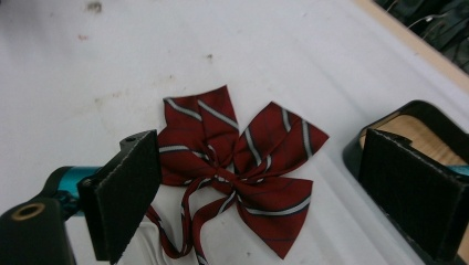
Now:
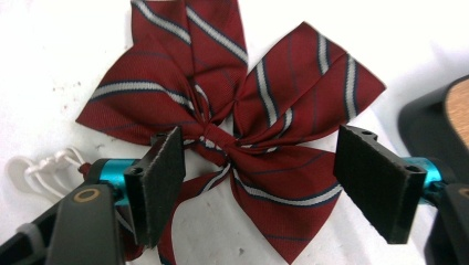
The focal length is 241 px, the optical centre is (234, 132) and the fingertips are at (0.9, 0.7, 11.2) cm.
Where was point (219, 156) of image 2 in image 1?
[228, 187]
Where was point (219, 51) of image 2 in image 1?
[220, 124]
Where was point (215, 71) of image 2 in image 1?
[218, 136]
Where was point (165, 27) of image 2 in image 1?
[185, 112]
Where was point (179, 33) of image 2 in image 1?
[194, 115]
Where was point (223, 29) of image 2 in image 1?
[221, 110]
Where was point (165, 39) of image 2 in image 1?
[186, 119]
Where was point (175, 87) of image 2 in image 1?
[195, 147]
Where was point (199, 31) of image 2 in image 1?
[206, 113]
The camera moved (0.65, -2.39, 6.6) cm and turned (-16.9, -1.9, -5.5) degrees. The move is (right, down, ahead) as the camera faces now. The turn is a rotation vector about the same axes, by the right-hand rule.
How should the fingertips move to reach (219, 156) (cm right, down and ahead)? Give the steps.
In image 1: (228, 187)
Lens distortion: small
With the camera's turn undone = (228, 187) rotated by (16.9, 1.9, 5.5) degrees = (234, 115)
Disparity in y = 115 − 156 = -41 px
Pixels from centre = 115 − 132 = -17 px
Depth = (focal length × move down − pixels from centre × move ahead) ÷ disparity = (241 × (-2.39) − (-17) × 6.6) ÷ (-41) = (-575.99 − (-112.2)) ÷ (-41) = -463.79 ÷ (-41) = 11.3 cm
Right of the camera = (x − centre x) × depth ÷ focal length = (219 − 234) × 11.3 ÷ 241 = -0.7 cm
Down from the camera = (y − centre y) × depth ÷ focal length = (156 − 132) × 11.3 ÷ 241 = 1.1 cm
From the fingertips = (right, down, depth) − fingertips = (-0.7, 1.1, 11.3) − (0.9, 0.7, 11.2) = (-1.6, 0.4, 0.1) cm
Would the fingertips close on that exact spot? yes
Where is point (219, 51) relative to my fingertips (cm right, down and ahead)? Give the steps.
In image 1: (220, 124)
Lens distortion: small
With the camera's turn undone = (220, 124) rotated by (16.9, 1.9, 5.5) degrees = (232, 49)
Disparity in x = 232 − 219 = 13 px
Pixels from centre = 232 − 234 = -2 px
Depth = (focal length × move right − pixels from centre × move ahead) ÷ disparity = (241 × 0.65 − (-2) × 6.6) ÷ 13 = (156.65 − (-13.2)) ÷ 13 = 169.85 ÷ 13 = 13.1 cm
Right of the camera = (x − centre x) × depth ÷ focal length = (219 − 234) × 13.1 ÷ 241 = -0.8 cm
Down from the camera = (y − centre y) × depth ÷ focal length = (51 − 132) × 13.1 ÷ 241 = -4.4 cm
From the fingertips = (right, down, depth) − fingertips = (-0.8, -4.4, 13.1) − (0.9, 0.7, 11.2) = (-1.7, -5.1, 1.9) cm
Would the fingertips close on that exact spot? no
